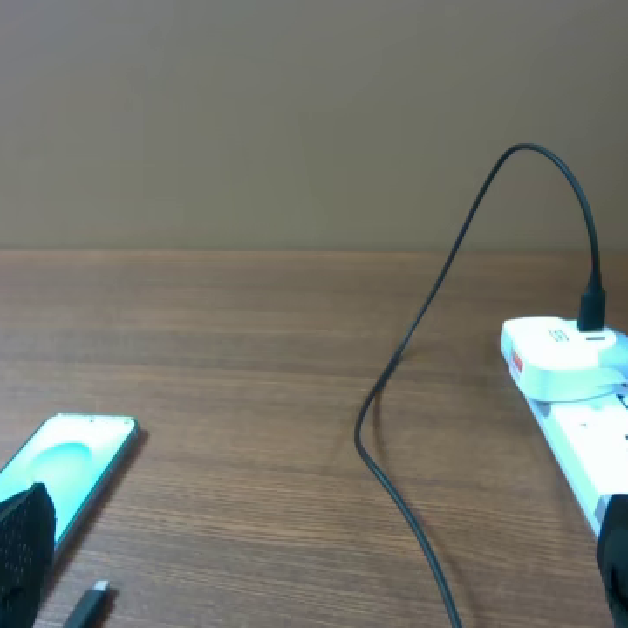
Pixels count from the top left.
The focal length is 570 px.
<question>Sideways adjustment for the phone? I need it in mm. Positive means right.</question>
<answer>-162</answer>
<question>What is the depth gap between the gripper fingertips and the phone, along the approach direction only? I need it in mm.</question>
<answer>212</answer>
